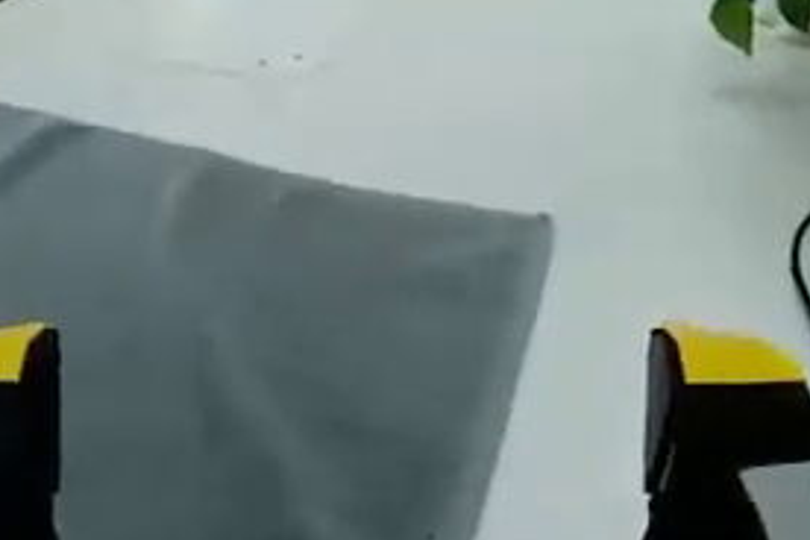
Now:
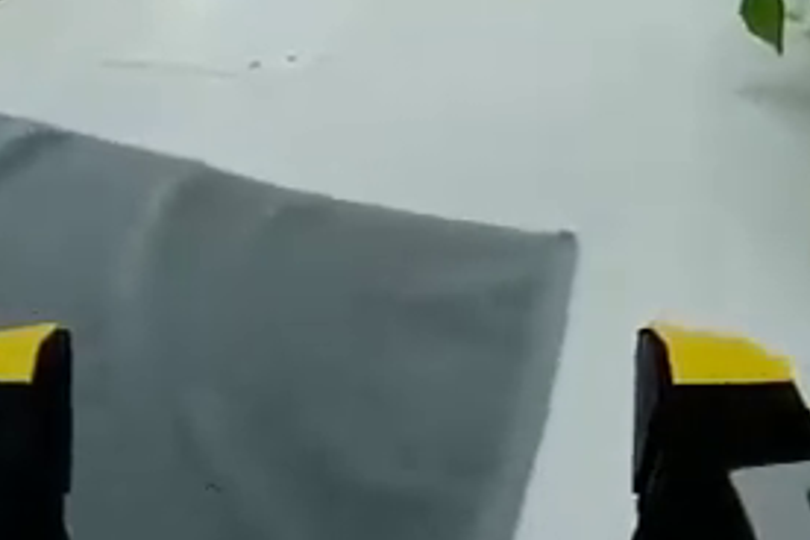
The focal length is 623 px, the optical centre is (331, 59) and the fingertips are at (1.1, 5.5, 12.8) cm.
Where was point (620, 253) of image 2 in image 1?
[594, 235]
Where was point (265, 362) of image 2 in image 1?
[276, 325]
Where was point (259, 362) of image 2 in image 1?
[271, 325]
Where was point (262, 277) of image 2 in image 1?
[272, 252]
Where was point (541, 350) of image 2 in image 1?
[521, 316]
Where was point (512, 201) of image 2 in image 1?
[497, 186]
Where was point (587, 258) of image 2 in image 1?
[562, 237]
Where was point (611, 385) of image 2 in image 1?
[583, 348]
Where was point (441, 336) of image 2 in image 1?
[432, 301]
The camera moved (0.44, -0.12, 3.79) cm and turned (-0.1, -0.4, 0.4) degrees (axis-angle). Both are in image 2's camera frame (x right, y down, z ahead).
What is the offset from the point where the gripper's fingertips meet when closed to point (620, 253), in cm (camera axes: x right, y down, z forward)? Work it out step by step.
Same point in image 1: (594, 235)
Lens distortion: too large to triangulate
Estimated depth ~ 27.1 cm
Right of the camera ~ 14.2 cm
Down from the camera ~ 9.5 cm
Offset = (right, down, depth) - fingertips = (14.2, 9.5, 27.1) - (1.1, 5.5, 12.8) = (13.1, 4.0, 14.3) cm
Would the fingertips close on that exact spot? no
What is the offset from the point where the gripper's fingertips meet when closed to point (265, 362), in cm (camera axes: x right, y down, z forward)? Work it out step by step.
Same point in image 1: (276, 325)
Lens distortion: too large to triangulate
Estimated depth ~ 24.5 cm
Right of the camera ~ -2.9 cm
Down from the camera ~ 13.1 cm
Offset = (right, down, depth) - fingertips = (-2.9, 13.1, 24.5) - (1.1, 5.5, 12.8) = (-4.0, 7.6, 11.7) cm
Would the fingertips close on that exact spot? no
